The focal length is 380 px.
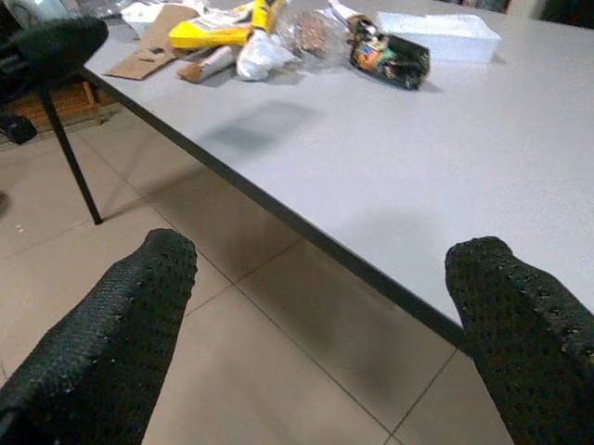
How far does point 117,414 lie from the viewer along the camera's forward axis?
0.205ft

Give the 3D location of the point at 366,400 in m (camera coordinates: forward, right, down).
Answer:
(0.822, 0.158, 0.412)

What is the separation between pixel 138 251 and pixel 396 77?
389 millimetres

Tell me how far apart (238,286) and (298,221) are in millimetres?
834

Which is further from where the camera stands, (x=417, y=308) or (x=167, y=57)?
(x=167, y=57)

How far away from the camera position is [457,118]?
35.8 centimetres

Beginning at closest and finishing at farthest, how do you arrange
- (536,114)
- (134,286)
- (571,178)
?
(134,286), (571,178), (536,114)

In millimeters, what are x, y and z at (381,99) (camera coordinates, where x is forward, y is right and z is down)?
(387, 90, -119)

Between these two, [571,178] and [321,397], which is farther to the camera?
[321,397]

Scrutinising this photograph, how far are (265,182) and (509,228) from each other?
0.167 m

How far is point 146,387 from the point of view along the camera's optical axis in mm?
72

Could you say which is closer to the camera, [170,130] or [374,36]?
[170,130]

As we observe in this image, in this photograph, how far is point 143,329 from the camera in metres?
0.070

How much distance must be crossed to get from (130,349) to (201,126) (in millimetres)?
299

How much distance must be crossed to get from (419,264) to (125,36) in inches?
20.87

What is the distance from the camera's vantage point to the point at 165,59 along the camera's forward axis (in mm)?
456

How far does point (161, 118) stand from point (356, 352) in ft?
2.448

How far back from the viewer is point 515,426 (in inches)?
2.82

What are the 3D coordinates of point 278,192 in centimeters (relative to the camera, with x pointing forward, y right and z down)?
(26.8, -1.1, -1.6)

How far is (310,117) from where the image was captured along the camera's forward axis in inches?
14.03

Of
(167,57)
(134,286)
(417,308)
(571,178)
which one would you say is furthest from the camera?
(167,57)

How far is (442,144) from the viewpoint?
1.051 ft

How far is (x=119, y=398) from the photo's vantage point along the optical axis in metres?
0.063
